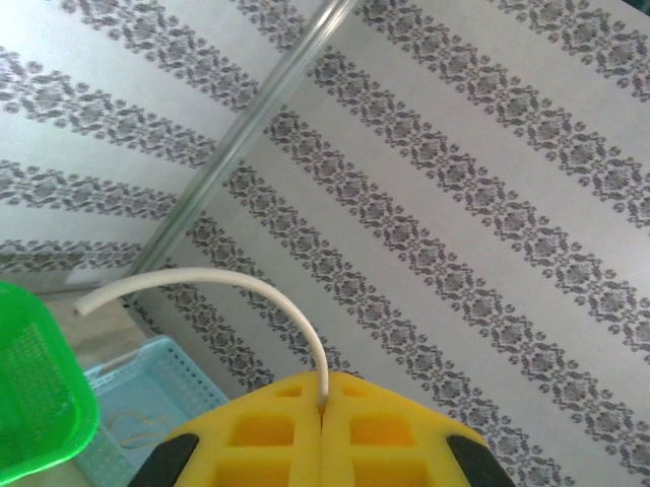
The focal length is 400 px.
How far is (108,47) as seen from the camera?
1.606ft

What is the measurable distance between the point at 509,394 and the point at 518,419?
0.136 feet

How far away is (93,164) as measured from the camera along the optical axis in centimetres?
59.9

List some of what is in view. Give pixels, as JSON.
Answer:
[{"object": "cream cable", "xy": [259, 287]}]

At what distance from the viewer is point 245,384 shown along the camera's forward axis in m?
0.80

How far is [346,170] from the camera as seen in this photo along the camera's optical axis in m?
0.72

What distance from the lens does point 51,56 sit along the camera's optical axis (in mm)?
450

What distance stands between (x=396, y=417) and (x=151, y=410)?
686 millimetres

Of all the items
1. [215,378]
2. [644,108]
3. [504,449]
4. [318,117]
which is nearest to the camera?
[644,108]

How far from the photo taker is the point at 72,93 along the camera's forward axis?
49.8cm

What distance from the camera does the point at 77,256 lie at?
2.342 ft

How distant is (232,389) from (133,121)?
0.53 meters

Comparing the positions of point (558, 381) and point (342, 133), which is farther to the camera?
point (342, 133)

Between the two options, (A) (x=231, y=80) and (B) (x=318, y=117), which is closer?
(A) (x=231, y=80)

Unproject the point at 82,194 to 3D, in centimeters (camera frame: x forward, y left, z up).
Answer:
(62.3, 37.0, 8.3)

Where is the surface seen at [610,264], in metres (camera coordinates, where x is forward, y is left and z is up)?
(0.581, -0.430, -0.026)

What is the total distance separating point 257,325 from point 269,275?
4.02 inches

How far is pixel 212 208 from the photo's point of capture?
82.0 centimetres
